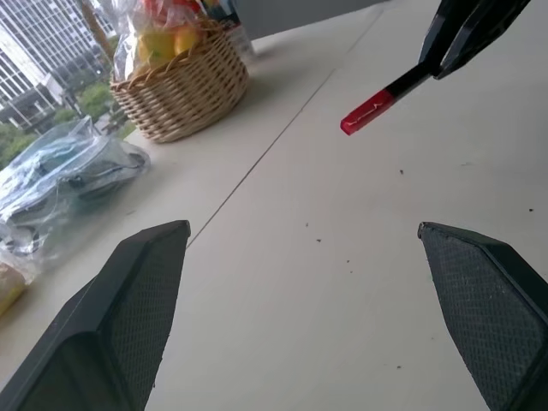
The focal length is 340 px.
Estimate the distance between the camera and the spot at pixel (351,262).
Depth: 21.2 cm.
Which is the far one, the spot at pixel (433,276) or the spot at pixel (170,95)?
The more distant is the spot at pixel (170,95).
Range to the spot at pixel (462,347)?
8.2 cm from the camera.
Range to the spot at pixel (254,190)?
That's 32.0 cm.
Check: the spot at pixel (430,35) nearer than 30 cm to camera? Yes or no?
yes
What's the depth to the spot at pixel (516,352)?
About 6.4 cm from the camera.
